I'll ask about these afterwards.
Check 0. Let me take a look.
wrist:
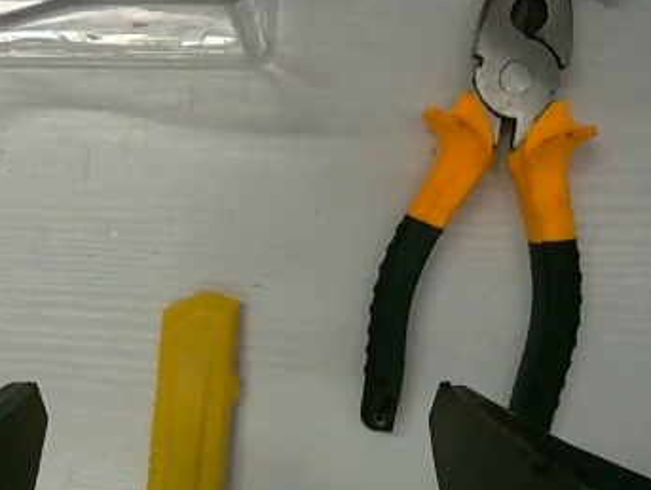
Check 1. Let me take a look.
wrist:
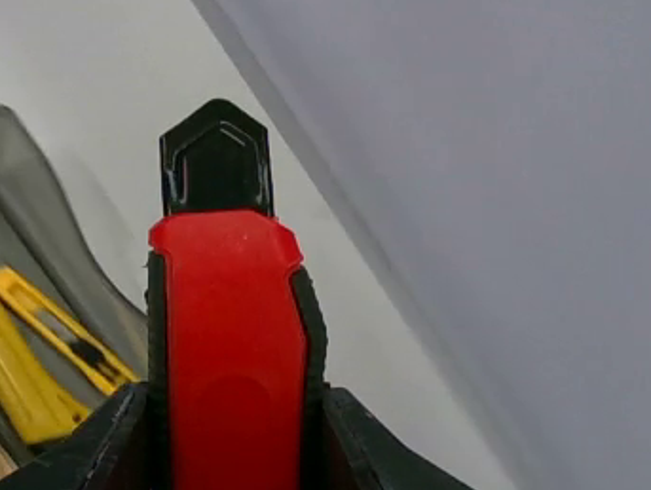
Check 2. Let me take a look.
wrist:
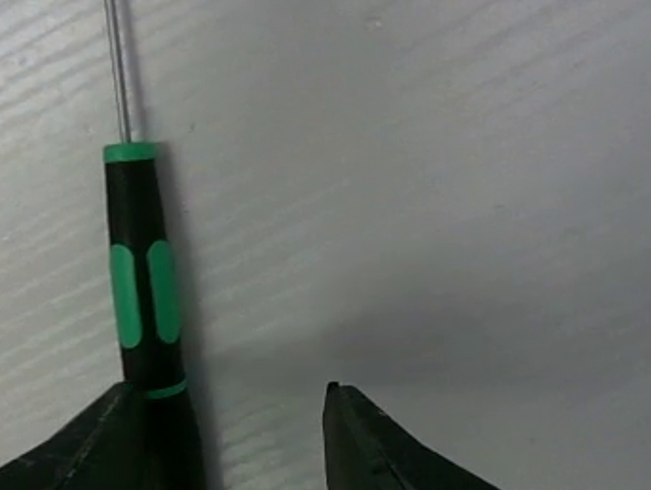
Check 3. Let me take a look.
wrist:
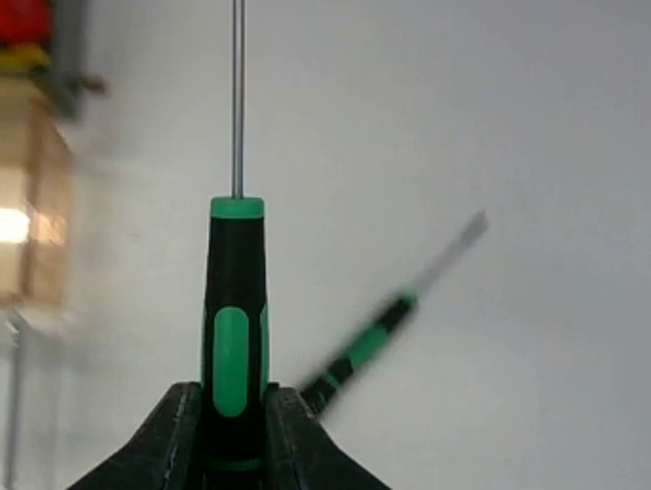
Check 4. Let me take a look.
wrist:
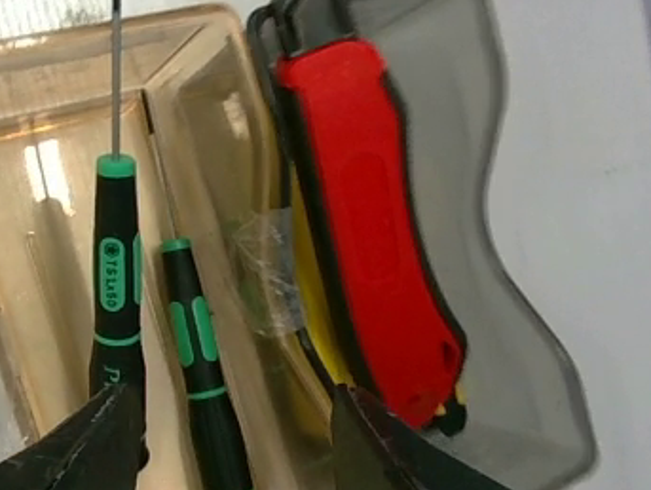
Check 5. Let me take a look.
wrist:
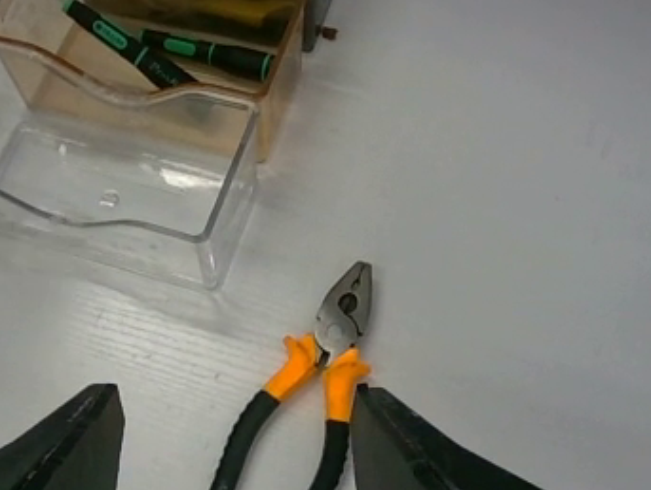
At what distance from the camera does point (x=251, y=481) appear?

about 13.5in

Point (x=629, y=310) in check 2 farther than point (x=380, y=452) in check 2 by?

about 1.9in

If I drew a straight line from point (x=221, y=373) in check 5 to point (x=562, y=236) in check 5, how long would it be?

about 7.6in

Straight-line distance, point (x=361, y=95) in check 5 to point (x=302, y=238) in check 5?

about 3.9in

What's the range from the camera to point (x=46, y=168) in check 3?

about 12.6in

